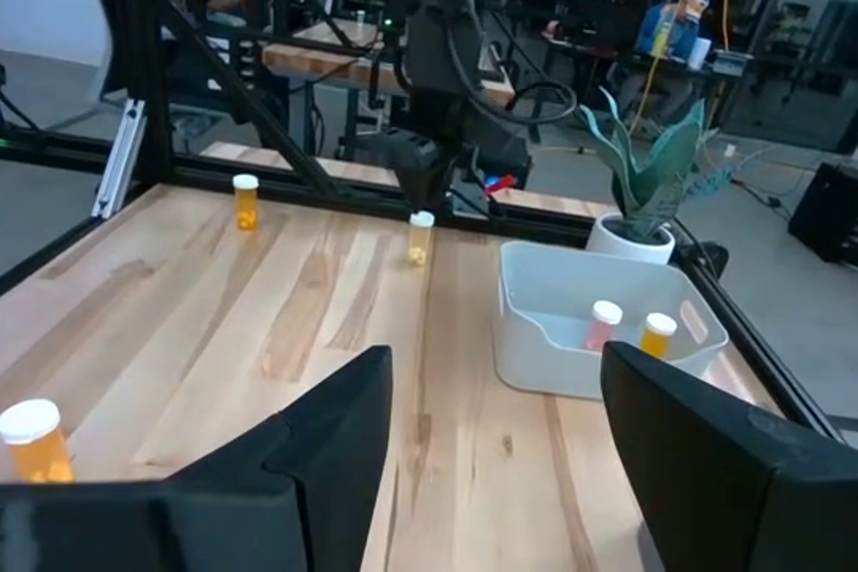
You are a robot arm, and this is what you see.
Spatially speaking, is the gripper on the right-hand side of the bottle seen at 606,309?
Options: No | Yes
No
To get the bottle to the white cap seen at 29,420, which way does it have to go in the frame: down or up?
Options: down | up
down
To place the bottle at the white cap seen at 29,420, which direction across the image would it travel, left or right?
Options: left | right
left
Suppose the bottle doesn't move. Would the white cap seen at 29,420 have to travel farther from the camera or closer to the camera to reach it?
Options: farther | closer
farther
